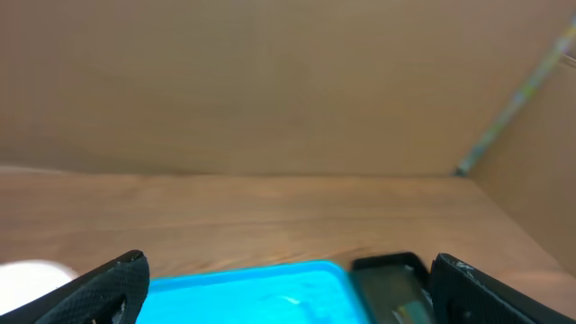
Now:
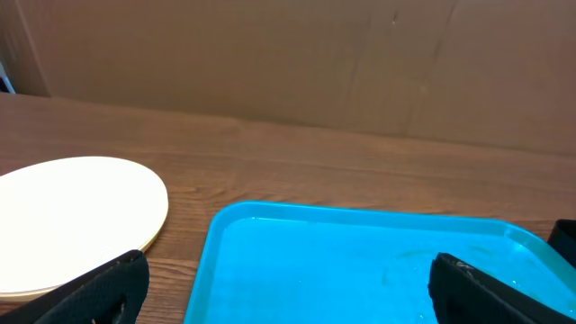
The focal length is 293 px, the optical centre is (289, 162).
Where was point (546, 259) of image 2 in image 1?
[343, 286]
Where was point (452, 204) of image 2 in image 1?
[300, 246]
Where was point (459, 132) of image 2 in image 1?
[321, 169]
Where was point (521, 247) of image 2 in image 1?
[332, 278]
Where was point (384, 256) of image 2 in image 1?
[244, 306]
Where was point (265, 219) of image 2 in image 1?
[161, 290]
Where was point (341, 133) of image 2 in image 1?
[228, 181]
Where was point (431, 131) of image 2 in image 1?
[300, 170]
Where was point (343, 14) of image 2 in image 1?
[220, 100]
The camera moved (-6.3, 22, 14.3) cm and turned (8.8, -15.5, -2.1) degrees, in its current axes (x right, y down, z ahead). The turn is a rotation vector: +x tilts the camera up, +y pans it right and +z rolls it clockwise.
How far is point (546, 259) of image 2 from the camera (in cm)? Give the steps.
Match in image 1: (343, 286)
Lens distortion: small
Without the rotation = (343, 286) rotated by (-8.8, 15.5, 2.1) degrees = (434, 363)
Disparity in x = 434 - 546 = -112 px
Pixels from centre = 434 - 289 = 145 px
Depth = (focal length * move right - pixels from centre * move ahead) / disparity = (293 * (-6.3) - 145 * 14.3) / (-112) = (-1845.9 - 2073.5) / (-112) = -3919.4 / (-112) = 35.0 cm
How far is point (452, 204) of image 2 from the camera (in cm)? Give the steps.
Match in image 1: (300, 246)
Lens distortion: small
Without the rotation = (300, 246) rotated by (-8.8, 15.5, 2.1) degrees = (381, 305)
Disparity in y = 305 - 204 = 101 px
Pixels from centre = 305 - 162 = 143 px
Depth = (focal length * move down - pixels from centre * move ahead) / disparity = (293 * 22 - 143 * 14.3) / 101 = (6446 - 2044.9) / 101 = 4401.1 / 101 = 43.6 cm
